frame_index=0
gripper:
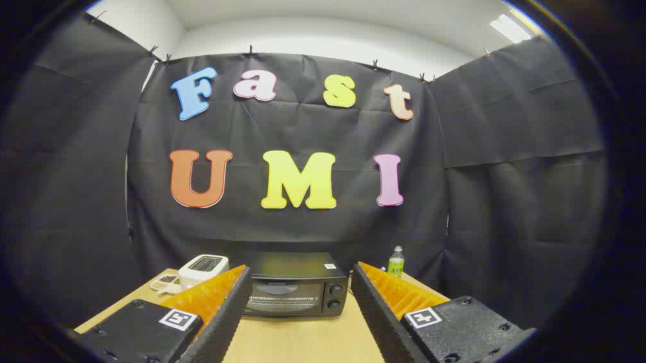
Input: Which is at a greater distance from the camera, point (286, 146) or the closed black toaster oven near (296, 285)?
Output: point (286, 146)
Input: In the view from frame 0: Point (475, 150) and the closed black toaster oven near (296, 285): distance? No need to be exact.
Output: about 121 cm
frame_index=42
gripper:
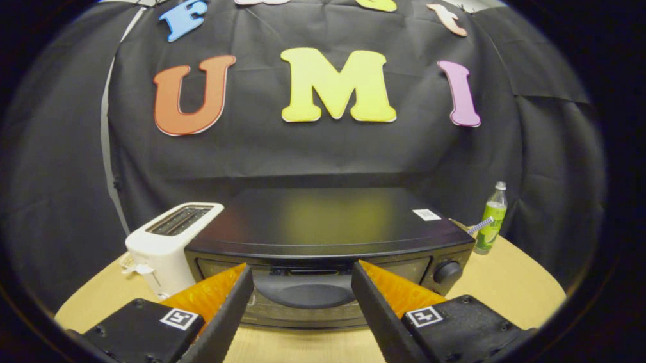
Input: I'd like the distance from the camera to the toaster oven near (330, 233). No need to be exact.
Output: about 23 cm
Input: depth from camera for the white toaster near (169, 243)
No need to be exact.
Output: about 22 cm
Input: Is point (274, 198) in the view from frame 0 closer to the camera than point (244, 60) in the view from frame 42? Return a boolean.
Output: false
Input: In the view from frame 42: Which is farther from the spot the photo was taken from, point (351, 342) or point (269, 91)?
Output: point (269, 91)
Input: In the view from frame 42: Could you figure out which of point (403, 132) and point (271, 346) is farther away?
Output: point (403, 132)
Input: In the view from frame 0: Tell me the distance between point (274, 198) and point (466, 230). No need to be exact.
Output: about 108 cm
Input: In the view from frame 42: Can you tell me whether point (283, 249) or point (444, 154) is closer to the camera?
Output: point (283, 249)
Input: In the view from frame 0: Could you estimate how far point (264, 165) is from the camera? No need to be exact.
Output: about 97 cm
